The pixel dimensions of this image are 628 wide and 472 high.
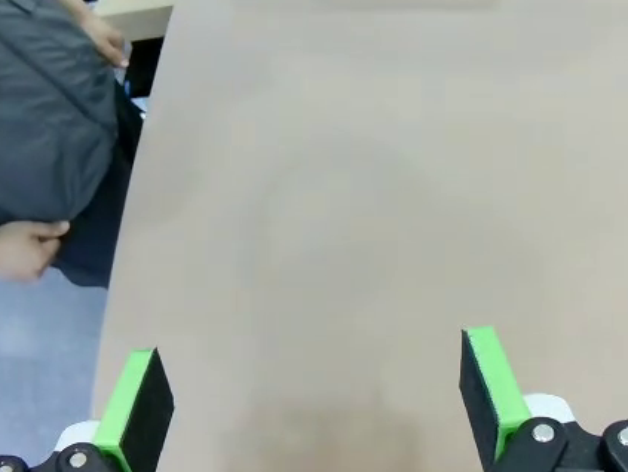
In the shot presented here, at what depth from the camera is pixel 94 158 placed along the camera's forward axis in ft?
2.155

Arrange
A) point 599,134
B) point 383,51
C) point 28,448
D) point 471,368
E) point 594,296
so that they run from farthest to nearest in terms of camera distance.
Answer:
1. point 28,448
2. point 383,51
3. point 599,134
4. point 594,296
5. point 471,368

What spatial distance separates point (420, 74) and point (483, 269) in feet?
0.719

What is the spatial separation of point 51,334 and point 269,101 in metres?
1.261

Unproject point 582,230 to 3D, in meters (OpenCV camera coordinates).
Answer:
(0.259, -0.002, 0.478)

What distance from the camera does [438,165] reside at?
51.9 cm

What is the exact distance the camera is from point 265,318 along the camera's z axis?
497 mm

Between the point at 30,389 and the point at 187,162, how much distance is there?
1.261 meters

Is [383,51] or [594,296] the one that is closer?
[594,296]

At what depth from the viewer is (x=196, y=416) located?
0.476m

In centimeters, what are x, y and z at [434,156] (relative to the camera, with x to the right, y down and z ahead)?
(11.9, -7.8, 52.3)

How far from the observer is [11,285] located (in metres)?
1.551

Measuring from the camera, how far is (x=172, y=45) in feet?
2.017

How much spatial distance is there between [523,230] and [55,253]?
595 millimetres

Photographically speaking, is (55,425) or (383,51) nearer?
(383,51)

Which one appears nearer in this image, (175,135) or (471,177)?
(471,177)

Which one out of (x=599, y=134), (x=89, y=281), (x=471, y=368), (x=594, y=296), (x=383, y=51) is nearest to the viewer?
(x=471, y=368)

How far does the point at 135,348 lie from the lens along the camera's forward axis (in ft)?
1.655

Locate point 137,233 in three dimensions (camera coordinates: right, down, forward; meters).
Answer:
(-0.183, -0.001, 0.542)

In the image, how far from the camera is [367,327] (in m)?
0.481

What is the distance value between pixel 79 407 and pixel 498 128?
137.5cm

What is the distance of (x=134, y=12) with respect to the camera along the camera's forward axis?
1526mm

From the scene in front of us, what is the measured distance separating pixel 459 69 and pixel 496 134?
0.286 feet
